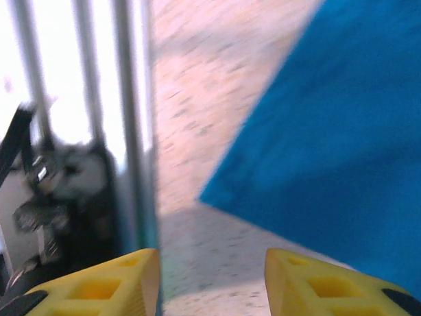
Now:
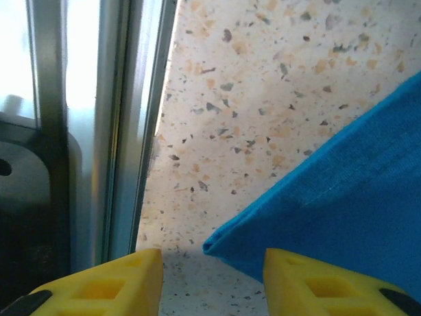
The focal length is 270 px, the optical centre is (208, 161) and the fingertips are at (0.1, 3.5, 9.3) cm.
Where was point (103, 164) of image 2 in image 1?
[130, 167]
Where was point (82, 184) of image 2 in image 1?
[120, 179]
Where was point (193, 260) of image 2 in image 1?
[199, 214]
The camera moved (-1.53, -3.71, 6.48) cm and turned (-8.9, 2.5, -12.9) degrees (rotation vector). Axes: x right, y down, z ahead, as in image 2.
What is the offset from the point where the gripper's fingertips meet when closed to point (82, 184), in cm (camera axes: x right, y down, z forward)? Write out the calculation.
Same point in image 1: (120, 179)
Lens distortion: small
Corrected for the turn = (120, 179) rotated by (8.9, -2.5, 12.9) degrees = (109, 115)
Disparity in y = 115 - 184 = -69 px
Pixels from centre = 115 - 161 = -46 px
Depth = (focal length * move down - pixels from centre * move ahead) / disparity = (270 * (-3.71) - (-46) * 6.48) / (-69) = (-1001.7 - (-298.08)) / (-69) = -703.62 / (-69) = 10.2 cm
Right of the camera = (x - centre x) * depth / focal length = (82 - 208) * 10.2 / 270 = -4.8 cm
Down from the camera = (y - centre y) * depth / focal length = (184 - 161) * 10.2 / 270 = 0.9 cm
Offset = (right, down, depth) - fingertips = (-4.8, 0.9, 10.2) - (0.1, 3.5, 9.3) = (-4.9, -2.6, 0.9) cm
Between the fingers? no
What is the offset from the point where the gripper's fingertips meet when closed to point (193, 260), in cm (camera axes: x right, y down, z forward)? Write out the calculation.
Same point in image 1: (199, 214)
Lens distortion: small
Corrected for the turn = (199, 214) rotated by (8.9, -2.5, 12.9) degrees = (181, 167)
Disparity in y = 167 - 260 = -93 px
Pixels from centre = 167 - 161 = 6 px
Depth = (focal length * move down - pixels from centre * move ahead) / disparity = (270 * (-3.71) - 6 * 6.48) / (-93) = (-1001.7 - 38.88) / (-93) = -1040.58 / (-93) = 11.2 cm
Right of the camera = (x - centre x) * depth / focal length = (193 - 208) * 11.2 / 270 = -0.6 cm
Down from the camera = (y - centre y) * depth / focal length = (260 - 161) * 11.2 / 270 = 4.1 cm
Offset = (right, down, depth) - fingertips = (-0.6, 4.1, 11.2) - (0.1, 3.5, 9.3) = (-0.7, 0.6, 1.9) cm
Between the fingers? maybe
